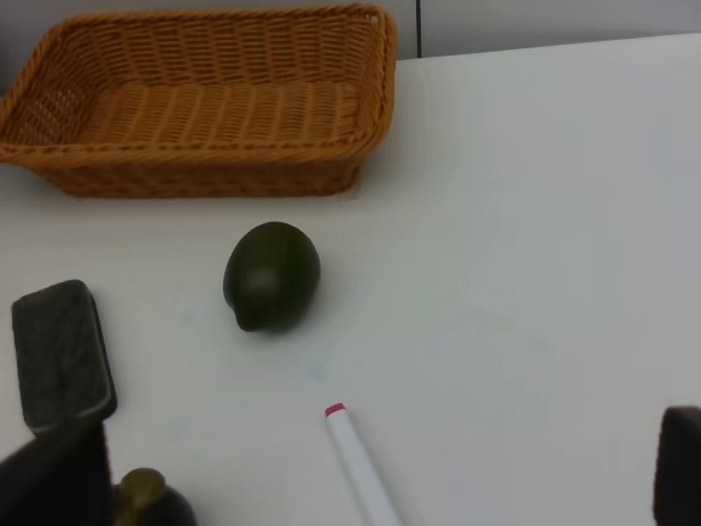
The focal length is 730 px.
How far would I have to move to get from the tan basket at (193, 170) to the lime at (272, 275) in a straight line, in mm? Answer in a sentence. -> That's roughly 134 mm.
the lime at (272, 275) or the tan basket at (193, 170) nearer to camera
Answer in a sentence. -> It's the lime.
Measure how far the spot at (333, 215) and the spot at (24, 514) are from each other. Use mm. Answer in a sentence. -> They're about 456 mm apart.
What is the depth value of the spot at (24, 514), in mm? Tell me briefly. -> About 92 mm.
Estimate the camera's range to the spot at (333, 215). Use mm. Tell me briefly. -> Roughly 542 mm from the viewpoint.
Work out how far the spot at (606, 168) is from the camera's viewpoint. Use mm. Answer in a sentence. -> I'd say 554 mm.
